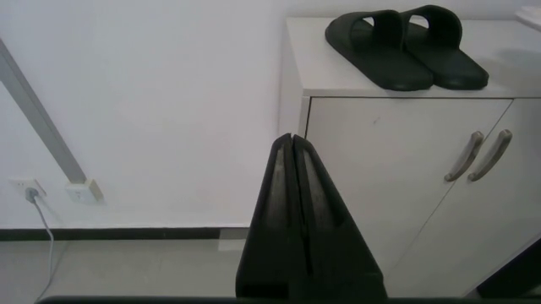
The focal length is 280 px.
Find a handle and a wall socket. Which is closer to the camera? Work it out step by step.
Handle: at (505, 135), depth ≈ 32.1 cm
Wall socket: at (21, 184), depth ≈ 71.9 cm
Depths: 32.1 < 71.9
Closer to the camera: handle
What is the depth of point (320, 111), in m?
0.29
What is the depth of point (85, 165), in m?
0.68
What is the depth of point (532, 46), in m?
0.40
